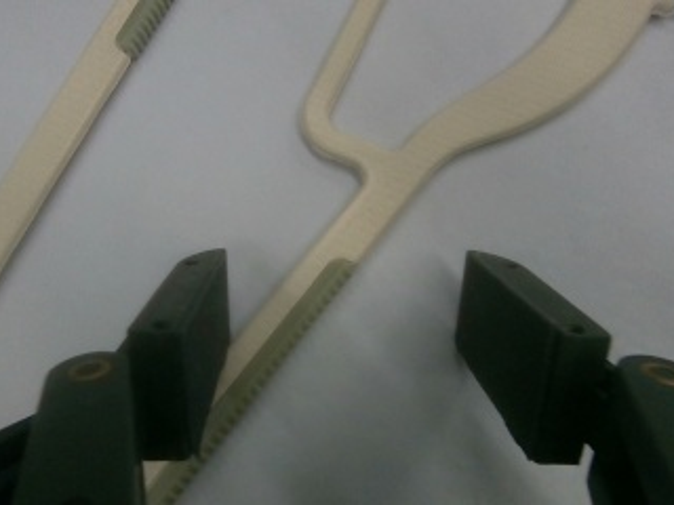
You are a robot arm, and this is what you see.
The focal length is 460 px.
(1) Which of the two, point (565, 346) or point (26, 163), is further from the camera?
Solution: point (26, 163)
(2) Could you work out the distance between point (26, 163) and point (529, 169)? Use cm. Number only.
Solution: 12.7
(3) Does the camera see point (529, 169) at a greater distance than point (163, 352)? (Y/N)
Solution: Y
(4) Estimate how far from the lens point (81, 238) is. Use cm. Number only.
Solution: 10.7
